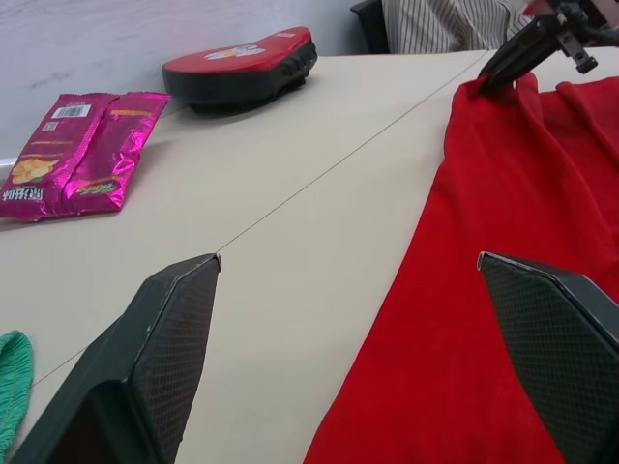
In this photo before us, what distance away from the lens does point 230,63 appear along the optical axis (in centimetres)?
52.6

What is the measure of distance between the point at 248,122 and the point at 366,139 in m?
0.20

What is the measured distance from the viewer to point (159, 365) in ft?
0.21

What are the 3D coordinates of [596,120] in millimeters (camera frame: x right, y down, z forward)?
(249, -96, 324)

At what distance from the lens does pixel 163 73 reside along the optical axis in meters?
0.56

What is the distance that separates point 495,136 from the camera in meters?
0.34

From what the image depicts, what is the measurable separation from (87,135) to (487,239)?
417 mm

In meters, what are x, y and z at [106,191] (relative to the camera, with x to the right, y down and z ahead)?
(-0.198, -0.039, 0.374)

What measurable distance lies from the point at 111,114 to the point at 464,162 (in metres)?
0.39

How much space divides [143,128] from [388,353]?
1.240 ft

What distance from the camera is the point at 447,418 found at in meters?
0.15

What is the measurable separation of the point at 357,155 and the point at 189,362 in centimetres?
33.4

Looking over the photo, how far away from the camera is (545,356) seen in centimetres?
7.4

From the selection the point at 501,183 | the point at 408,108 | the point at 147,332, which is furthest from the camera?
the point at 408,108

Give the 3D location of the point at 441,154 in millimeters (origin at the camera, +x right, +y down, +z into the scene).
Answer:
(124, -72, 354)

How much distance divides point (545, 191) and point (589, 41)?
0.15 metres

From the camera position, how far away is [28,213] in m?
0.38

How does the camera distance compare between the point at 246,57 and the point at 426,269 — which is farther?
the point at 246,57

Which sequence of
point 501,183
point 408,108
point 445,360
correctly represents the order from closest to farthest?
1. point 445,360
2. point 501,183
3. point 408,108

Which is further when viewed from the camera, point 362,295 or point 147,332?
point 362,295

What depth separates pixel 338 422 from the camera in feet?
0.52

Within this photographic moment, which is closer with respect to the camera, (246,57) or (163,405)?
(163,405)

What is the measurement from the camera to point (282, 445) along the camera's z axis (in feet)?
0.51
